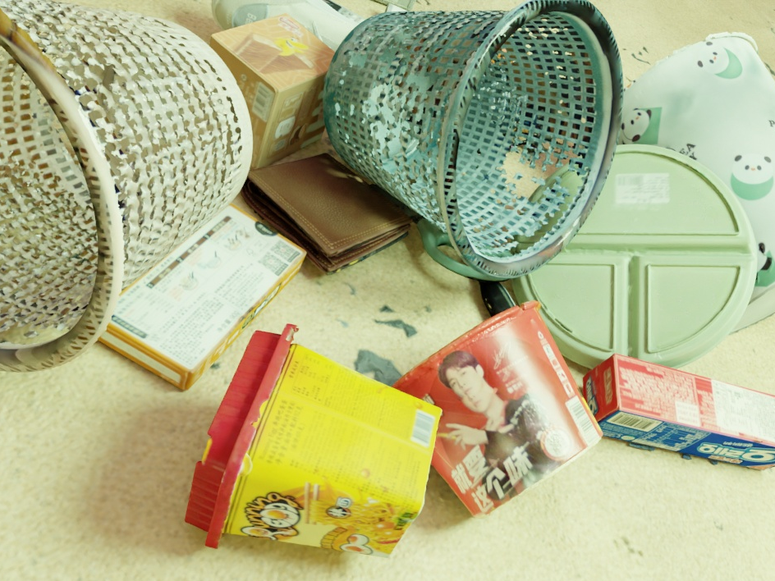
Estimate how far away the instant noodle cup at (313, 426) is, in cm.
46.0
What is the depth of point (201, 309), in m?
0.543
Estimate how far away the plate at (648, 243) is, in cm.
70.0
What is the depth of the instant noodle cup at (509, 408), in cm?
53.9
